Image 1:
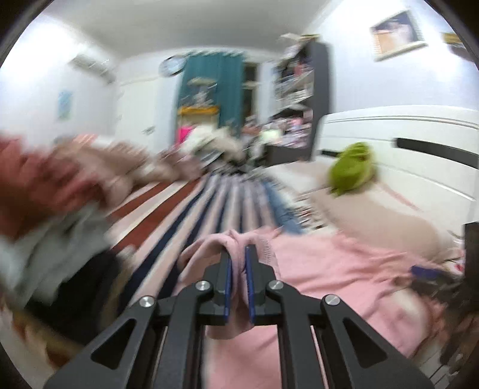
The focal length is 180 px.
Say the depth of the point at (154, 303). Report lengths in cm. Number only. 6.1
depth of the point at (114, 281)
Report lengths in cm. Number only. 22.7
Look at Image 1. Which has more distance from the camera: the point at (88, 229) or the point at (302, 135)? point at (302, 135)
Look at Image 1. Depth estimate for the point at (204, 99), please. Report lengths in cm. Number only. 256.5
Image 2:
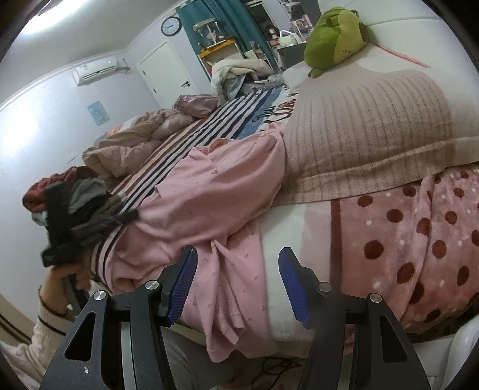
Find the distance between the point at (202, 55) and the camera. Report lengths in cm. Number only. 217.2
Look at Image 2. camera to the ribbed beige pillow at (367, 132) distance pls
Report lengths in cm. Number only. 15.6
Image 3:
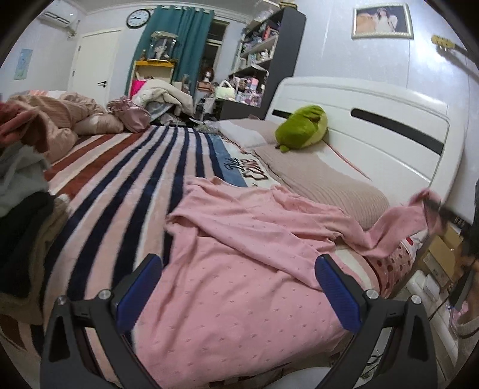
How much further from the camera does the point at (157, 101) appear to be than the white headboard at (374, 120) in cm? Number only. 87.0
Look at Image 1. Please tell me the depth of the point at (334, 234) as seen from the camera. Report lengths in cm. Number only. 55.1
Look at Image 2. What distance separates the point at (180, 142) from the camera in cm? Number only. 86.2
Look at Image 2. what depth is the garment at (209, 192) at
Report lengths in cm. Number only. 21.2
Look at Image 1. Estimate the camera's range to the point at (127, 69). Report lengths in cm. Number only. 234.7
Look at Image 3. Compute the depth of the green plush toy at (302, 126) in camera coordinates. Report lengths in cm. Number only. 74.4
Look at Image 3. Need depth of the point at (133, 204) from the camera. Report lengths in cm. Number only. 35.3
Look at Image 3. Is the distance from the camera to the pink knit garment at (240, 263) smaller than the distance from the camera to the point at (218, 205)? yes
